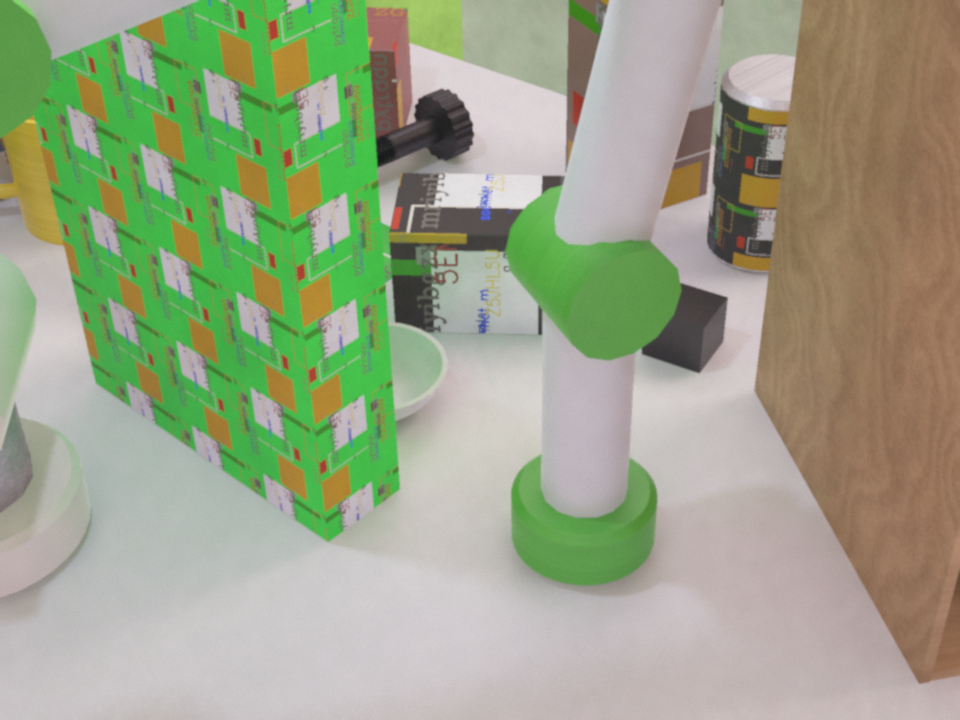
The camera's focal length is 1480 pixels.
Q1. Tell me the distance between the camera and the surface at <137, 649>.
A1. around 70.0 cm

Q2. What's the depth of the block at <691, 330> in this frame?
A2. around 83.9 cm

Q3. What's the distance to the bolt at <430, 130> from the camera position?
A3. around 102.2 cm

Q4. Is the surface at <658, 620> more than 30 cm from where the picture was taken?
A4. yes

Q5. please estimate depth for the surface at <208, 385>
A5. around 76.0 cm

Q6. What's the distance to the surface at <341, 646> from the camera position?
A6. around 69.9 cm

Q7. the surface at <158, 666> further than 100 cm from cam
A7. no

